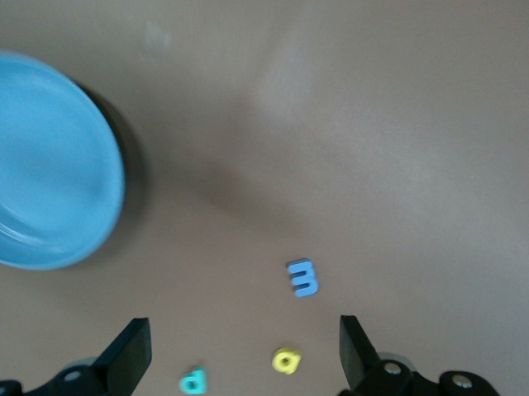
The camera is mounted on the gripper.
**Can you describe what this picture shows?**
A robot gripper is over a plain greyish-brown surface with a round blue dish at the left and a few small colourful pieces shaped like letters or numbers.

**pointing at the blue plate at (50, 172): required horizontal and vertical move
(in cm) Count left and down as positive.**
+20.9, -7.7

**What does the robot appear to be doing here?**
Probably picking up small toy pieces

**find the forward offset of the blue plate at (50, 172) from the fingertips along the gripper's pointing direction
(in cm)**
16.2

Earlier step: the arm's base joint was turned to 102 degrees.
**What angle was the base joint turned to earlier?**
102 degrees

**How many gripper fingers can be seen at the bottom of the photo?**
There are two gripper fingers.

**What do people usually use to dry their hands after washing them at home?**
A towel

